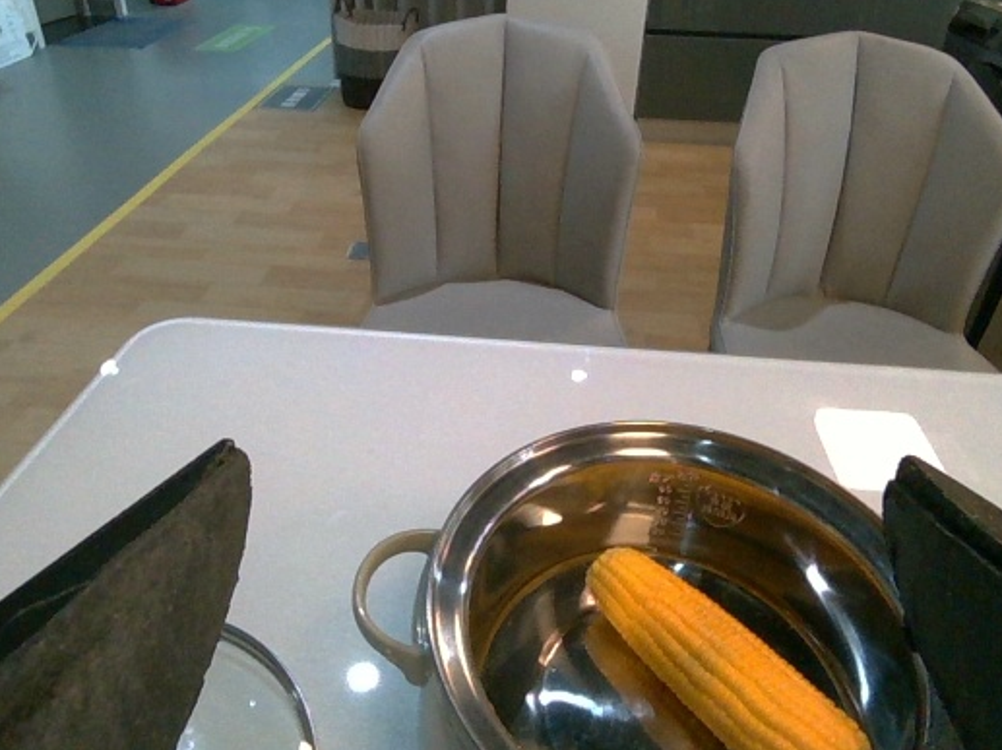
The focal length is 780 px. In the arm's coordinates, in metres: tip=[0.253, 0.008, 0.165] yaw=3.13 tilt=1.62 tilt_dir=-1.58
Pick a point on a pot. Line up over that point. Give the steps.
Pot: pixel (526, 679)
Going straight down, the gripper lands: below the picture
Gap right in the picture ~ 0.018 m
Gap up in the picture ~ 0.198 m
Picture right, in the arm's axes = (cos(yaw), sin(yaw)) = (cos(3.13), sin(3.13)) = (-1.000, 0.012)
Picture up, in the arm's axes = (-sin(yaw), cos(yaw)) = (-0.012, -1.000)
Move = gap right * picture right + gap up * picture up = 0.018 * (-1.000, 0.012) + 0.198 * (-0.012, -1.000) = (-0.020, -0.198) m
New position = tip + move = (0.253, 0.008) + (-0.020, -0.198) = (0.233, -0.190) m
Distance to move = sqrt((-0.020)**2 + (-0.198)**2) = 0.199 m
Lined up before the move (within 0.02 m)? 0.199 >= 0.02, so no
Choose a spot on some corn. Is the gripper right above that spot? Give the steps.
Corn: pixel (758, 706)
Going straight down, the gripper lands: below the picture
Gap right in the picture ~ 0.124 m
Gap up in the picture ~ 0.157 m
Picture right, in the arm's axes = (cos(yaw), sin(yaw)) = (cos(3.13), sin(3.13)) = (-1.000, 0.012)
Picture up, in the arm's axes = (-sin(yaw), cos(yaw)) = (-0.012, -1.000)
Move = gap right * picture right + gap up * picture up = 0.124 * (-1.000, 0.012) + 0.157 * (-0.012, -1.000) = (-0.126, -0.156) m
New position = tip + move = (0.253, 0.008) + (-0.126, -0.156) = (0.127, -0.148) m
Distance to move = sqrt((-0.126)**2 + (-0.156)**2) = 0.201 m
Lined up (within 0.02 m)? 0.201 >= 0.02, so no
